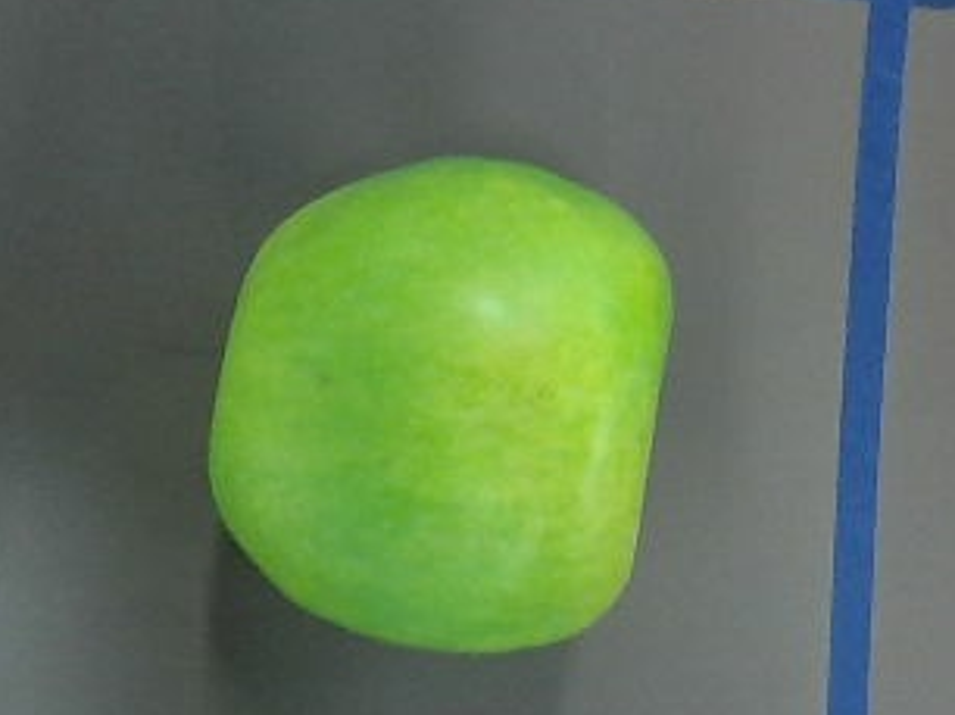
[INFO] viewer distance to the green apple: 21.1 centimetres.
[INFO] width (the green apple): 6.7 centimetres.
